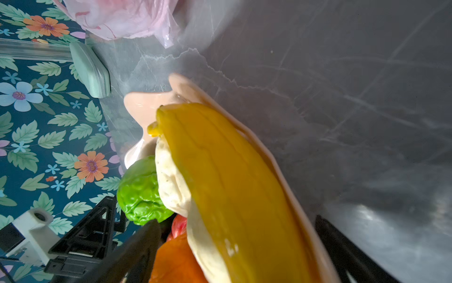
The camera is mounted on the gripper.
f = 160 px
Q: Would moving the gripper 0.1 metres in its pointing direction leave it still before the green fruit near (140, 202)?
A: no
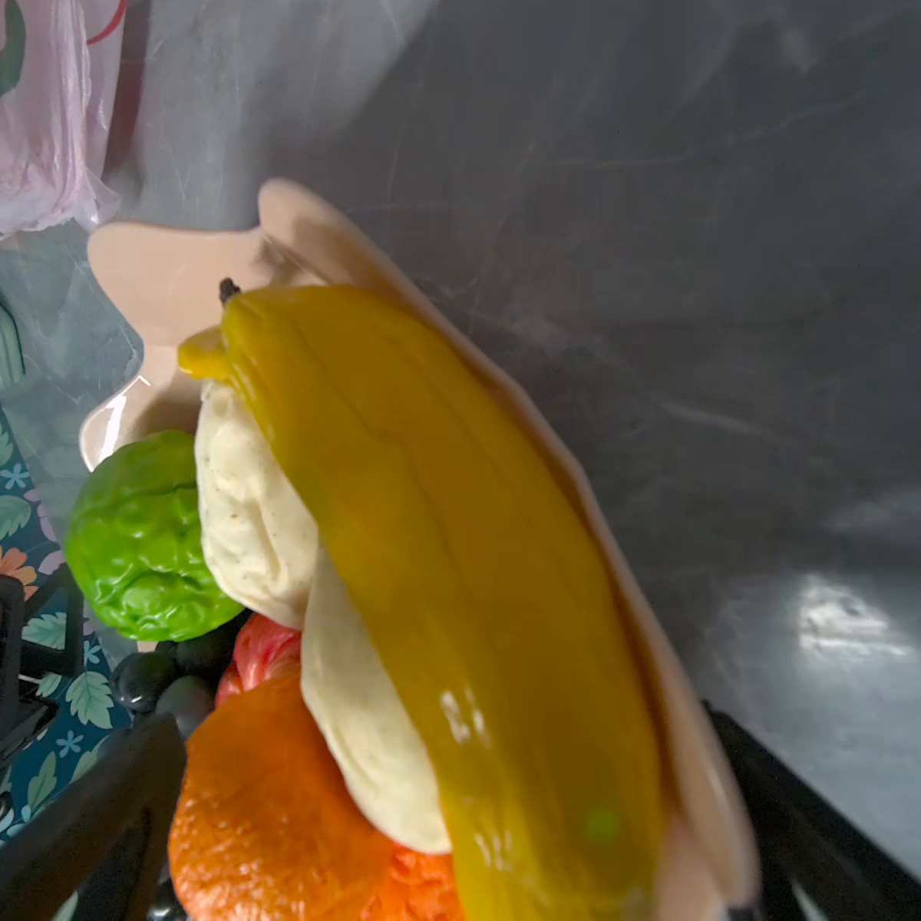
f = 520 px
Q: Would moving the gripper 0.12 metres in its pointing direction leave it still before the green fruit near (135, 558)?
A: no
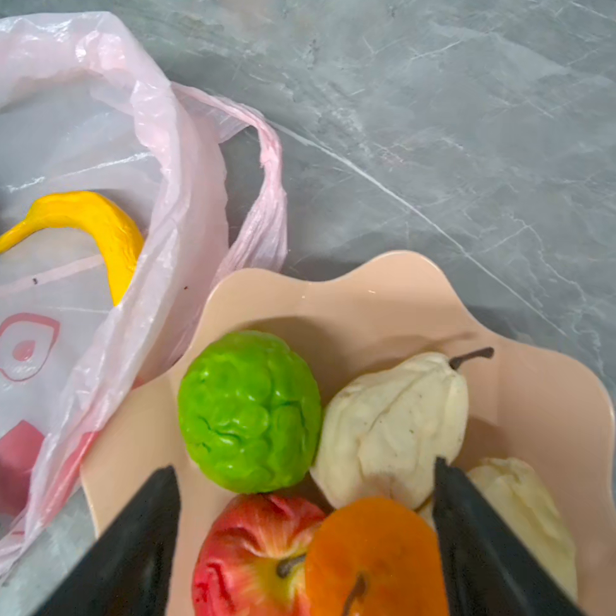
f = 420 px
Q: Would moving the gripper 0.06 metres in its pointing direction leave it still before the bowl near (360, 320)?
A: yes
